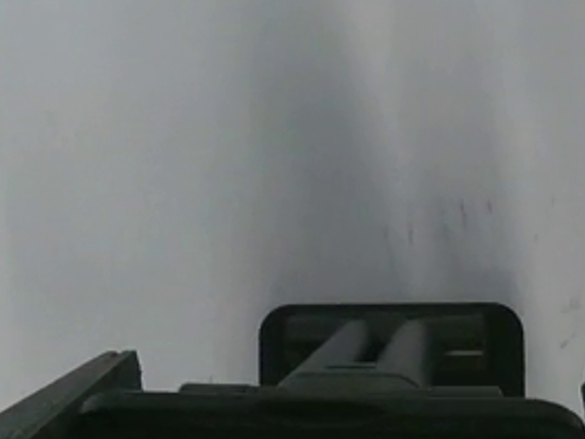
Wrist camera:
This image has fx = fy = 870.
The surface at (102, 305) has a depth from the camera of 25.0 centimetres.
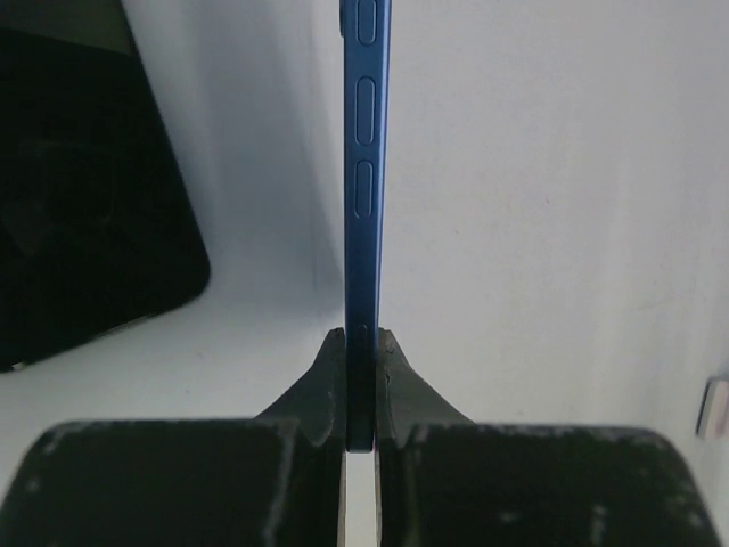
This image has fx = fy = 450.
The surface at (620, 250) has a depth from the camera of 32.8 centimetres.
